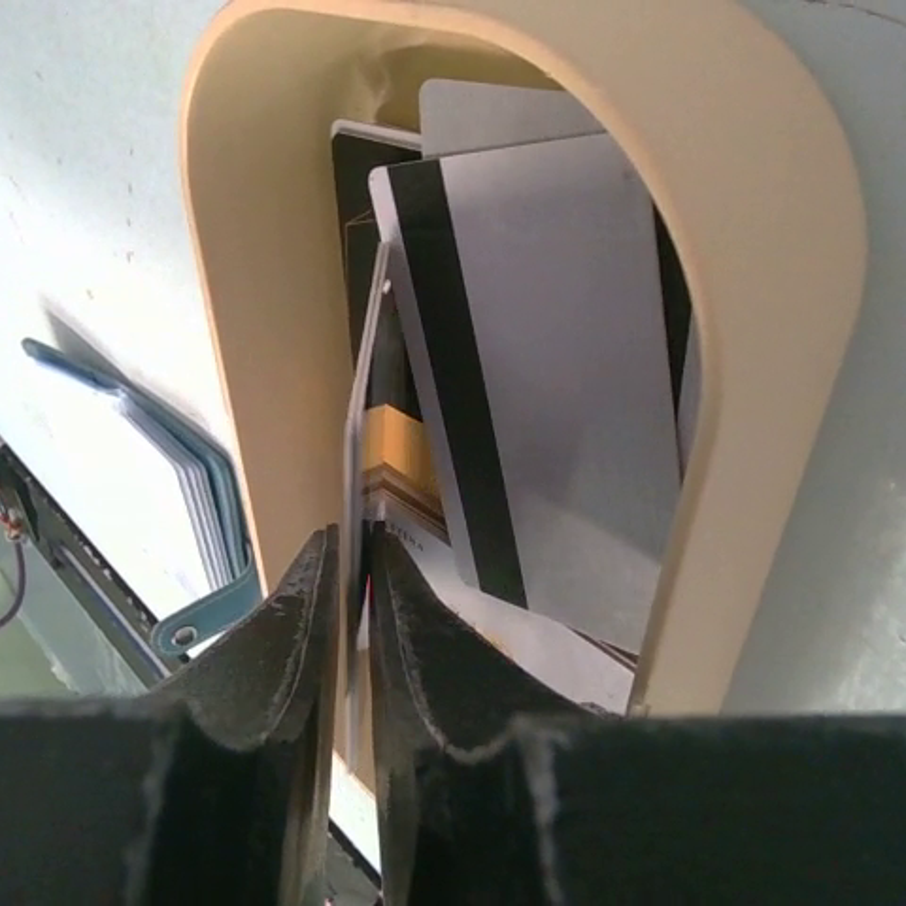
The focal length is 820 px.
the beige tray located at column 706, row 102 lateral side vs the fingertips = Right
